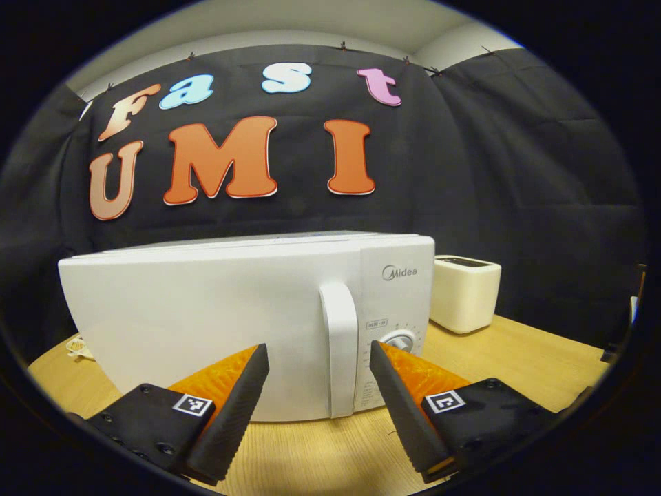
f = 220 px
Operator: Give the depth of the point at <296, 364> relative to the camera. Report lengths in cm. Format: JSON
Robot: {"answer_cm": 16.7}
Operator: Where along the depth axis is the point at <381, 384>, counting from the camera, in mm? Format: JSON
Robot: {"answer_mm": 111}
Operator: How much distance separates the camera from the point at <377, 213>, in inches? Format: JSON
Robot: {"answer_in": 26.7}
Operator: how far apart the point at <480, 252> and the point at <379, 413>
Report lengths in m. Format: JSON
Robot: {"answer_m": 0.820}
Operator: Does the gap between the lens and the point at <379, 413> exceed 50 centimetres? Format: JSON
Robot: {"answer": false}
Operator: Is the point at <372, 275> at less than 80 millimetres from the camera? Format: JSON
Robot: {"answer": false}
